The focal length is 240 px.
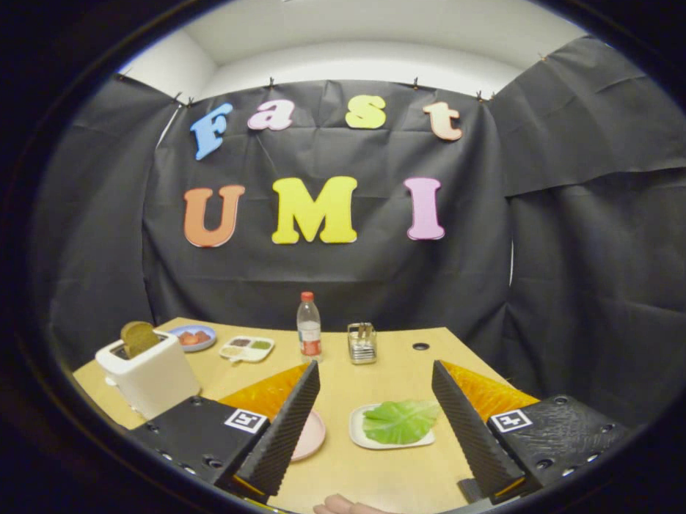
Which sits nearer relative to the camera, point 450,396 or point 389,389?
point 450,396

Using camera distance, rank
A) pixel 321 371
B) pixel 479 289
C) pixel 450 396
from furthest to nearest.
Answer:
pixel 479 289 → pixel 321 371 → pixel 450 396

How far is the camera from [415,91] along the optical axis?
962 millimetres

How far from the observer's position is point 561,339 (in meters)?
0.548

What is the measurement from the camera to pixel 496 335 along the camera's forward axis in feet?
2.998

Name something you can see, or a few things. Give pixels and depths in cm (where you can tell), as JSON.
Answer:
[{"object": "greens", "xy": [398, 421], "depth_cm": 32.5}, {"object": "brown bread slice", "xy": [139, 336]}, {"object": "white tray", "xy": [357, 430], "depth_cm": 31.1}, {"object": "white toaster", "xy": [147, 375]}]

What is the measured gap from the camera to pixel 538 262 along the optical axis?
73.5 cm

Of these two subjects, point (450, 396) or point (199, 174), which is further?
point (199, 174)

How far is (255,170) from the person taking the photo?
96.9 centimetres

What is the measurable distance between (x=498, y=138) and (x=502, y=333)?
1197mm

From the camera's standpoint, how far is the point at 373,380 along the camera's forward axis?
0.513m

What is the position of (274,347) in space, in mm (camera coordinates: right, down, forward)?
(-238, 336, 708)

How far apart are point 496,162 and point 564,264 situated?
0.682 meters

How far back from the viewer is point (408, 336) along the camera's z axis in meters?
0.789

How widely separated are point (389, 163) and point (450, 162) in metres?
0.292

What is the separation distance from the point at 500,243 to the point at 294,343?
99.6 centimetres

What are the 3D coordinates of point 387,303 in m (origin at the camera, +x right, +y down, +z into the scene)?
(0.188, 0.232, 0.984)

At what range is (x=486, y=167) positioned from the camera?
930 mm
